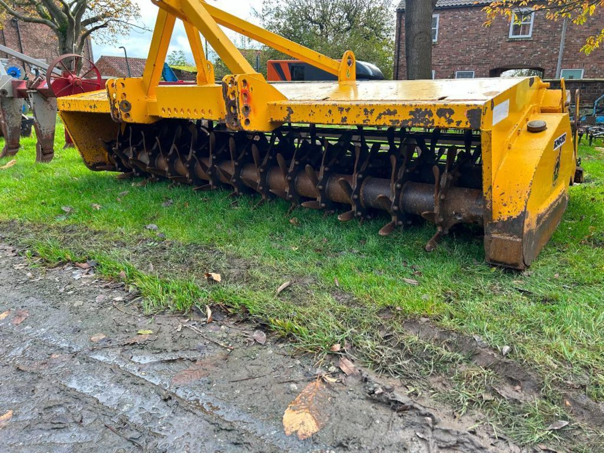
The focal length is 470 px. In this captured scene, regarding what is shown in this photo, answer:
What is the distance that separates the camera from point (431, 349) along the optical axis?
6.86 feet

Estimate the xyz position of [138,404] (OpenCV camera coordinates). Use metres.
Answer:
(-0.65, 0.71, 1.87)

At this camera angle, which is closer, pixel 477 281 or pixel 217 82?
pixel 477 281

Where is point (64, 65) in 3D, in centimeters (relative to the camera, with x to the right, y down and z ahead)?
(-316, -214, 619)

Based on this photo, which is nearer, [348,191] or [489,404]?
[489,404]

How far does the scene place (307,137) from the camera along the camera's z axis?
4.05 metres

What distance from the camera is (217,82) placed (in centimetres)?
448

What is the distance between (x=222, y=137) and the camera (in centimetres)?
444

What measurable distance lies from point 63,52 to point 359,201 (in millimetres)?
18647

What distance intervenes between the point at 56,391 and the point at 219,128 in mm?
3088

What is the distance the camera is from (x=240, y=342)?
2264mm

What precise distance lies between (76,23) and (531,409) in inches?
845

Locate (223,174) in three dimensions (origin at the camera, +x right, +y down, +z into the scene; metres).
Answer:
(-0.71, -0.47, 4.24)

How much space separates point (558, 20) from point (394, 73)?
7557 millimetres

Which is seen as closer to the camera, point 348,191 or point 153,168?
point 348,191

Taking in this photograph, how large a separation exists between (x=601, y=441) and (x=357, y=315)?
1.11 m

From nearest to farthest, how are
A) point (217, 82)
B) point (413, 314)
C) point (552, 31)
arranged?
point (413, 314) → point (217, 82) → point (552, 31)

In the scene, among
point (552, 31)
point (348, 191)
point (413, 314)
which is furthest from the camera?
point (552, 31)

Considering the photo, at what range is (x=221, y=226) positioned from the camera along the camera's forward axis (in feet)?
12.3

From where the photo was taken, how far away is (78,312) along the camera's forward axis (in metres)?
2.62

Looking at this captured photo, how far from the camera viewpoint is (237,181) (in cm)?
415

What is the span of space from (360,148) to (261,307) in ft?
5.01

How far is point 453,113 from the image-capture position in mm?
2291
